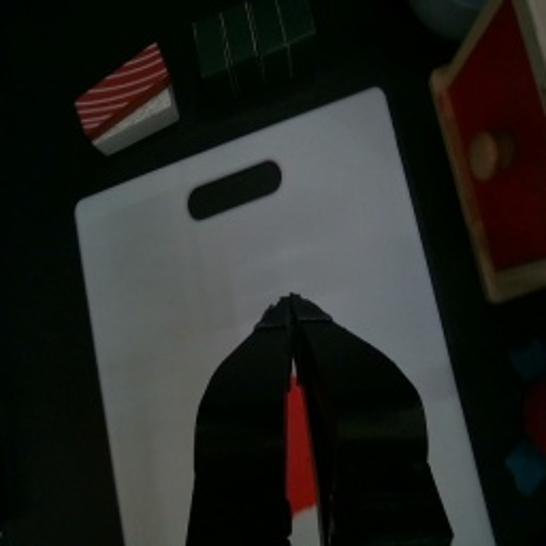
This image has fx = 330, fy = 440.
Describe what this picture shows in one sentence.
A black gripper points over a white board with a slot-shaped handle hole on a dark surface, with a red-and-white striped block, a dark green block with pale lines, and a red wooden piece with a round knob nearby.
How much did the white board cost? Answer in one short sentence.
The photo can't show what the board cost.
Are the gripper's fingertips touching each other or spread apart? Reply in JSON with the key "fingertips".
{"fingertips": "touching"}
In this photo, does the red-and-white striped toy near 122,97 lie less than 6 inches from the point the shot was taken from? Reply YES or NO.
NO
